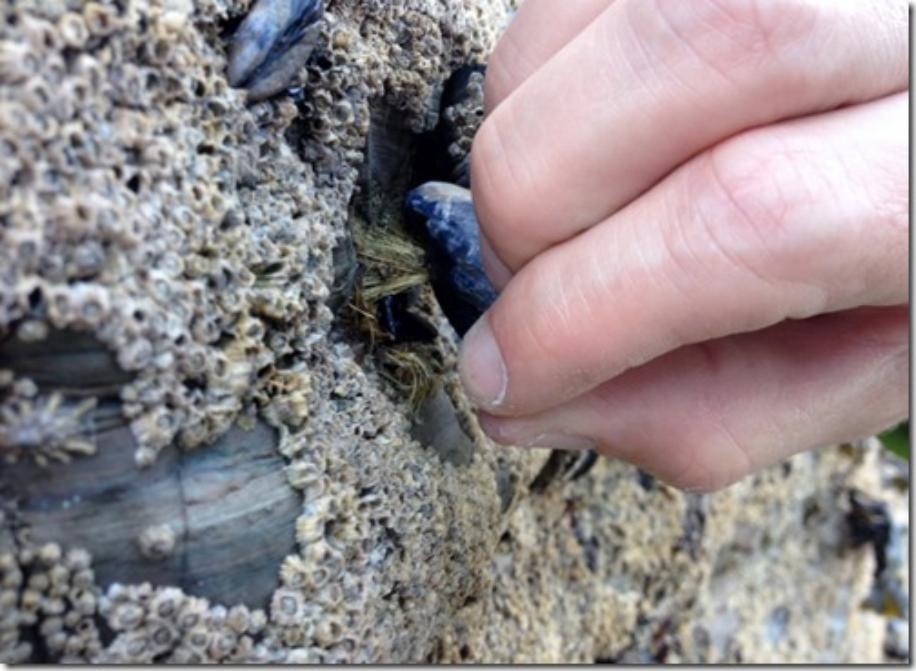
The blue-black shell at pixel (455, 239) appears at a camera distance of 19 cm.
